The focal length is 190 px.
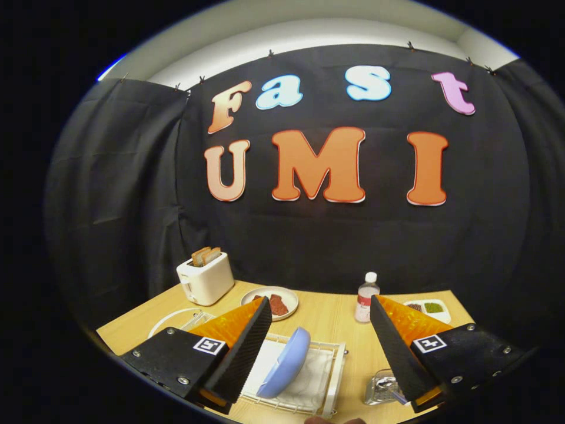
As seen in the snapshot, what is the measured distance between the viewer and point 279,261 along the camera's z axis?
2.584 ft

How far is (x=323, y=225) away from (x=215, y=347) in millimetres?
645

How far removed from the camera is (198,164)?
938 mm

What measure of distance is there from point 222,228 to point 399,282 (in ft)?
2.707

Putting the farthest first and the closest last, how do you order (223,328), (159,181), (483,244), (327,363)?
(159,181) → (483,244) → (327,363) → (223,328)

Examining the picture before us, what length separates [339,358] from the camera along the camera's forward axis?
0.237 meters

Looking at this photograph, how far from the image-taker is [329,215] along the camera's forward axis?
2.196ft

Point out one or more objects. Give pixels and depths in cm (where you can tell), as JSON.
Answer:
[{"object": "pale wooden bench", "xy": [326, 321], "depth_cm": 46.9}, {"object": "white wire dish rack", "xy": [333, 380]}, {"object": "small clear basket", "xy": [379, 390]}]

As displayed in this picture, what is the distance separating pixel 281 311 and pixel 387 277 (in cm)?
41.0

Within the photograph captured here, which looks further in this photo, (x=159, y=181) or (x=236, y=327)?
(x=159, y=181)

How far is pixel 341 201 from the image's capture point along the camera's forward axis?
64.6cm

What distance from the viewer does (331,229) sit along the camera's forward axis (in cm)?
67.3

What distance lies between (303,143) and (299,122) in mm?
114

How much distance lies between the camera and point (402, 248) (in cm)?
56.6

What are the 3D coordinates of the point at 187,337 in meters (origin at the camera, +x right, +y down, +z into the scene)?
(-0.056, 0.073, 0.072)

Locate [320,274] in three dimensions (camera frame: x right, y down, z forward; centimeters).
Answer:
(14.3, 28.4, 71.3)

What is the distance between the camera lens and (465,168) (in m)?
0.427

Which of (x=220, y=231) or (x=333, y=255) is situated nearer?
(x=333, y=255)
